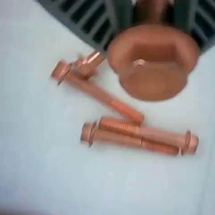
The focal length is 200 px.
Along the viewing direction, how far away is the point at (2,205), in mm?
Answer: approximately 301 mm
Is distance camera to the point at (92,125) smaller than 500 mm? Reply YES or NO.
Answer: YES
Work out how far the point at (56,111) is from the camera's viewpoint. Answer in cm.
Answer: approximately 32.4 cm
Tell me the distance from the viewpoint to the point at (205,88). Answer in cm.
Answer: approximately 32.6 cm
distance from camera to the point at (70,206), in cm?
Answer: approximately 29.9 cm
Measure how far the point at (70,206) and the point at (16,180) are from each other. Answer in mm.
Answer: approximately 91 mm
